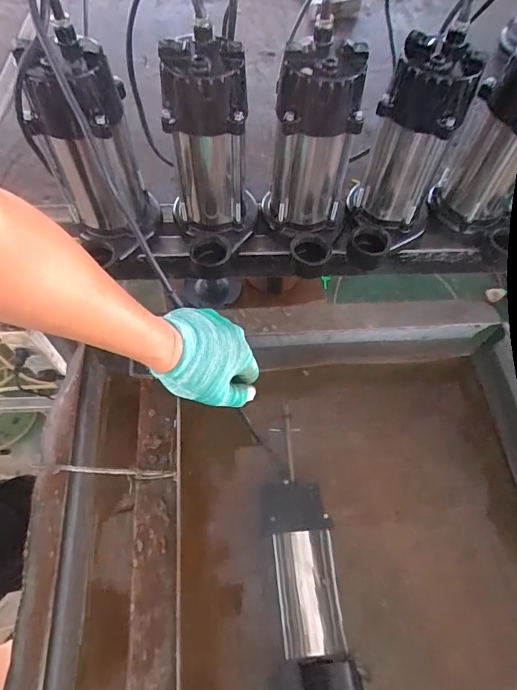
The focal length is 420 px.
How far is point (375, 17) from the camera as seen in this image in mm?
975

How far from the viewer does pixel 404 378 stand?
0.671m

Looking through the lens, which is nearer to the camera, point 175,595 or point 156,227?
point 175,595

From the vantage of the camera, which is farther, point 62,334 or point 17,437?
point 17,437

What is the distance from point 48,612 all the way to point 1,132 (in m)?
0.733

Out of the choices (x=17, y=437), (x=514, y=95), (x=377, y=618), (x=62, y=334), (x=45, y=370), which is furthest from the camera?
(x=17, y=437)

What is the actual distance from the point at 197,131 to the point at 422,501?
0.576 m

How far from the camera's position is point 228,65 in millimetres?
420

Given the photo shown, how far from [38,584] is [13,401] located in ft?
2.775

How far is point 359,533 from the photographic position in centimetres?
59.3

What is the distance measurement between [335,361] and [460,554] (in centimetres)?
31.2

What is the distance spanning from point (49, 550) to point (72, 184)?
403mm

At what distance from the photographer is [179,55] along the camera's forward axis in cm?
41.7

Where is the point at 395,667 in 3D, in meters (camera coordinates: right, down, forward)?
(0.165, 0.387, 0.506)

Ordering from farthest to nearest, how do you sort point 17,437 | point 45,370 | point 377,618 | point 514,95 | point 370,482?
1. point 17,437
2. point 45,370
3. point 370,482
4. point 377,618
5. point 514,95

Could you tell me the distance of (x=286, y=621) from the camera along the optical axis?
491 millimetres

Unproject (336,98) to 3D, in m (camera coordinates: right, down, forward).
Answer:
(0.079, -0.249, 0.427)

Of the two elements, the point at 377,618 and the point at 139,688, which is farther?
the point at 377,618

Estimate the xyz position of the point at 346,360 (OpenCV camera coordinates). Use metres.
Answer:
(0.130, 0.023, 0.624)

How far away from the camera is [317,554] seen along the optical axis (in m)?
0.526

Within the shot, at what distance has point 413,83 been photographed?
439 millimetres

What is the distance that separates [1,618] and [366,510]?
0.985m

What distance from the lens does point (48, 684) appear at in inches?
14.33
